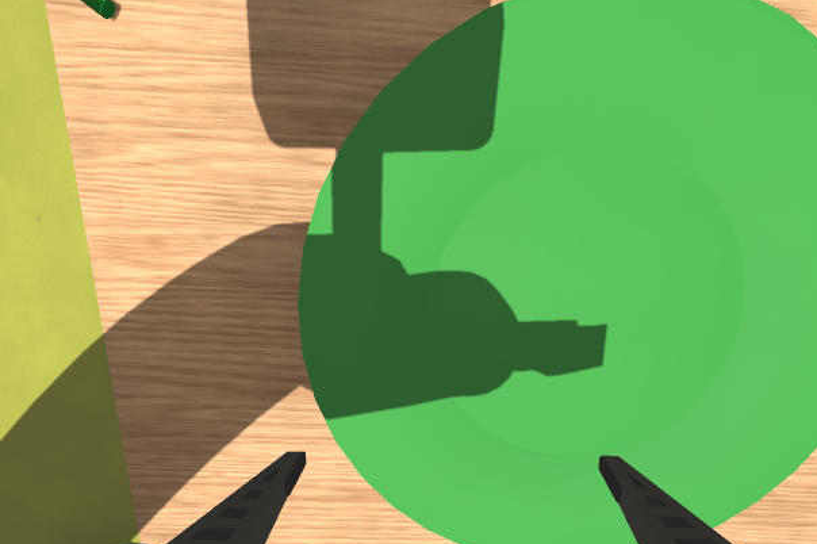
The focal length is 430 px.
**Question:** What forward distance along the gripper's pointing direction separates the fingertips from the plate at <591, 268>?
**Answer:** around 55 millimetres

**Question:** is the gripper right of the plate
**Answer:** no

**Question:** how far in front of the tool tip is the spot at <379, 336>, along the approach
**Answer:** around 43 millimetres

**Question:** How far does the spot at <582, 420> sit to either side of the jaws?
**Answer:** right 58 millimetres

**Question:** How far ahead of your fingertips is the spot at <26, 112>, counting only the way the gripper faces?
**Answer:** around 45 millimetres

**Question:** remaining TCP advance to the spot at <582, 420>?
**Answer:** around 55 millimetres

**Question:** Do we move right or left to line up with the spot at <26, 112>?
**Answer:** left

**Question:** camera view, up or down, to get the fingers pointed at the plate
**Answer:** up

